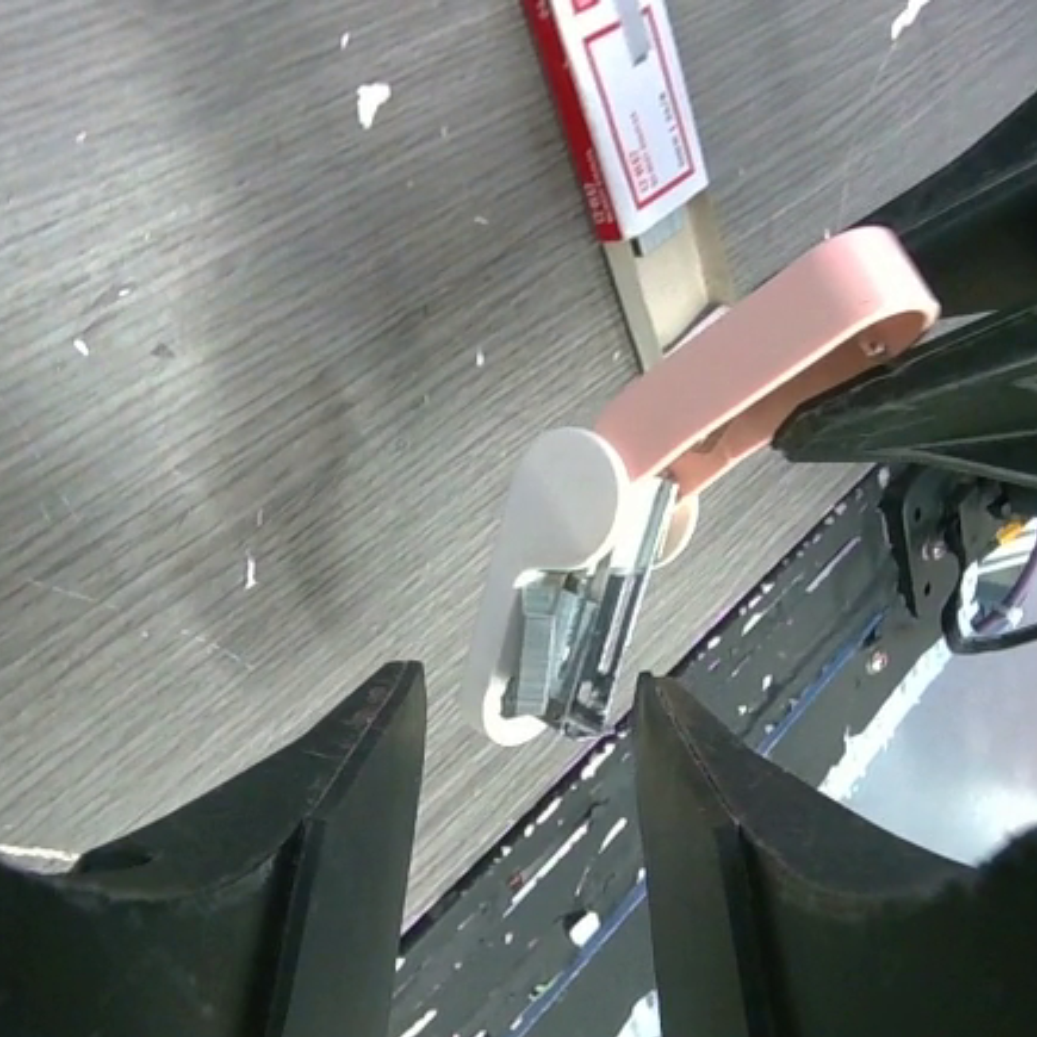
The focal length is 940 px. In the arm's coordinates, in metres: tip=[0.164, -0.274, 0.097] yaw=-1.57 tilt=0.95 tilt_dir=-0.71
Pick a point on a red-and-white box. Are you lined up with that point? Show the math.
Red-and-white box: at (625, 113)
Going straight down, the gripper lands at: (274, 588)
Offset right in the picture ≈ 0.093 m
Offset up in the picture ≈ 0.114 m
Picture right, in the arm's axes = (cos(yaw), sin(yaw)) = (cos(-1.57), sin(-1.57)) = (0.001, -1.000)
Picture up, in the arm's axes = (-sin(yaw), cos(yaw)) = (1.000, 0.001)
Move = offset right · picture right + offset up · picture up = 0.093 · (0.001, -1.000) + 0.114 · (1.000, 0.001) = (0.114, -0.093) m
New position = tip + move = (0.164, -0.274) + (0.114, -0.093) = (0.278, -0.367) m
Length of the move = √(0.114² + (-0.093)²) = 0.147 m
Lined up (within 0.02 m)? 0.147 ≥ 0.02, so no
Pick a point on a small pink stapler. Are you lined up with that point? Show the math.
Small pink stapler: at (604, 494)
Going straight down, the gripper lands at: (274, 588)
Offset right in the picture ≈ 0.022 m
Offset up in the picture ≈ 0.028 m
Picture right, in the arm's axes = (cos(yaw), sin(yaw)) = (cos(-1.57), sin(-1.57)) = (0.001, -1.000)
Picture up, in the arm's axes = (-sin(yaw), cos(yaw)) = (1.000, 0.001)
Move = offset right · picture right + offset up · picture up = 0.022 · (0.001, -1.000) + 0.028 · (1.000, 0.001) = (0.028, -0.022) m
New position = tip + move = (0.164, -0.274) + (0.028, -0.022) = (0.192, -0.296) m
Length of the move = √(0.028² + (-0.022)²) = 0.036 m
Lined up (within 0.02 m)? 0.036 ≥ 0.02, so no
